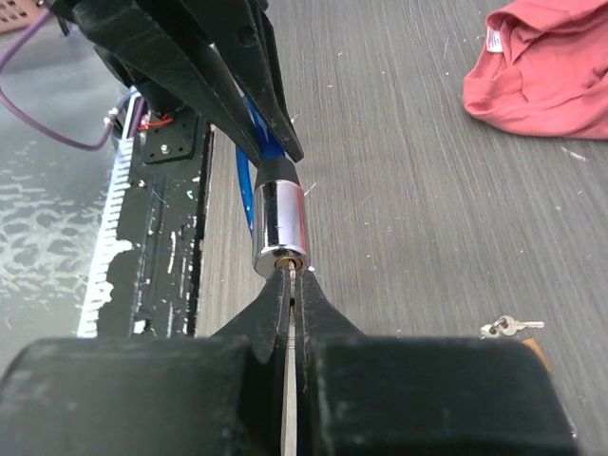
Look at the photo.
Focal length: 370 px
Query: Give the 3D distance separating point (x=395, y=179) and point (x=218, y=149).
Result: 8.6 inches
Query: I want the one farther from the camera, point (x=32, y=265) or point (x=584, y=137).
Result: point (x=32, y=265)
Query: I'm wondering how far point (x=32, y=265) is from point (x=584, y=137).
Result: 24.0 inches
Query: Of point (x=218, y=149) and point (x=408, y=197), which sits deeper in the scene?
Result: point (x=218, y=149)
